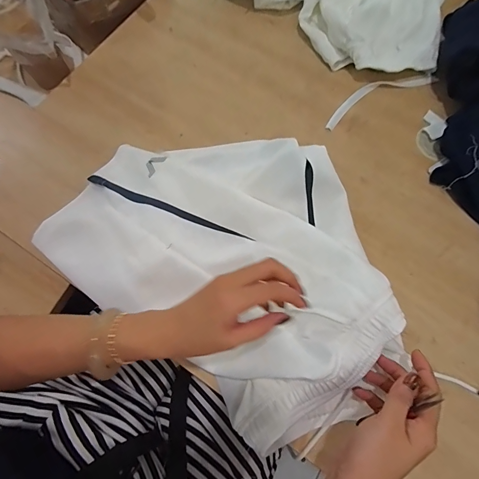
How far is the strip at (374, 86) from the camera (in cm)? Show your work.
Opposite edges: (325, 128), (435, 77)
Actual size ≈ 20.7 cm
Size in pixels = √((435 − 325)² + (128 − 77)²) = 121 px
Focal length ≈ 320 px
Depth = focal length × actual size ÷ size in pixels = 320 × 20.7 ÷ 121 = 54.7 cm
